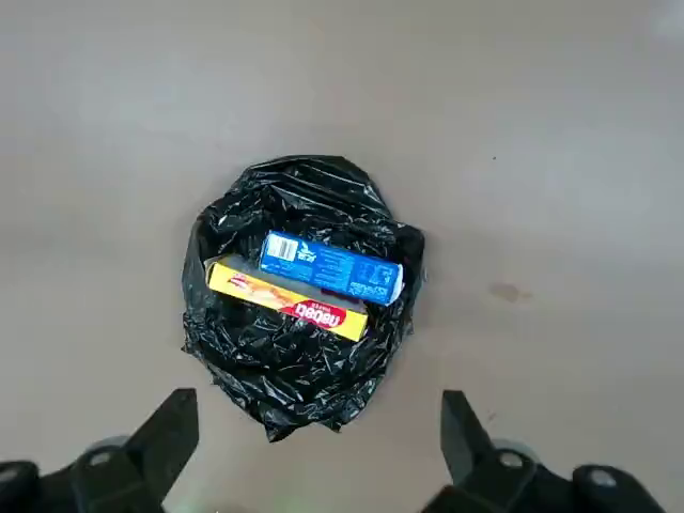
left/right shift for the blue pack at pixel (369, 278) = 3.5 cm to the right.
the blue pack approach depth from the jaw tips = 38.7 cm.
